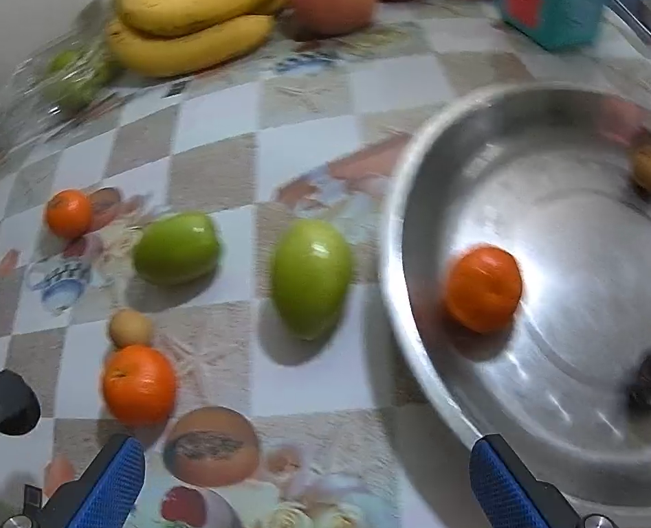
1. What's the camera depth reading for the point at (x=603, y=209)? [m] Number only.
0.202
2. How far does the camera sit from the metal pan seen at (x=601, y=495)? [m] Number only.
0.119
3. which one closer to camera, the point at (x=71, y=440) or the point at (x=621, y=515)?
point at (x=621, y=515)
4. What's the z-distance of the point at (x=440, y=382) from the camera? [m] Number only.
0.146
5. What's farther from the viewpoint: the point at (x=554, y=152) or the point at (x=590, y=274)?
point at (x=554, y=152)
